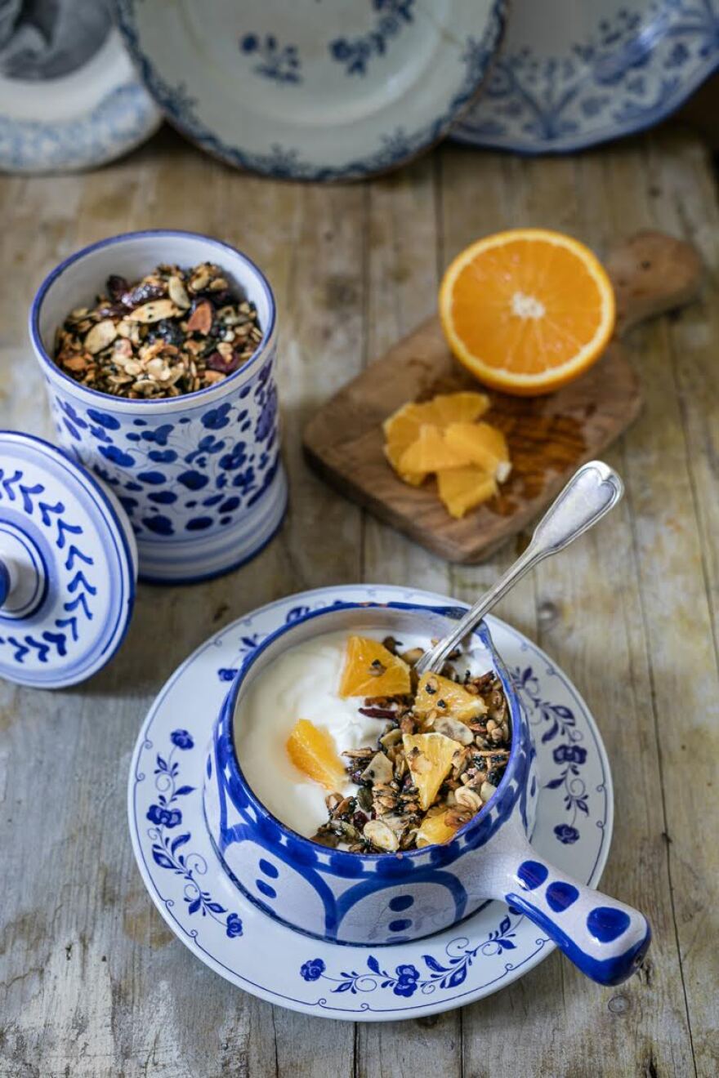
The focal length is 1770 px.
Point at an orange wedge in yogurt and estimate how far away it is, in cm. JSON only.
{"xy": [446, 699], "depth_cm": 72.7}
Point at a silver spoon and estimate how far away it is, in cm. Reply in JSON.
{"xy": [543, 542], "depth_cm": 72.6}
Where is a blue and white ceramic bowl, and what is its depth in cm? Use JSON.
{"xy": [424, 871], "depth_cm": 67.6}
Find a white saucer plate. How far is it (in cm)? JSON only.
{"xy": [305, 955], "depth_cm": 70.9}
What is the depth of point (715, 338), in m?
0.984
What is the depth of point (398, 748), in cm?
72.0
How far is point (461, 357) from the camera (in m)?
0.906
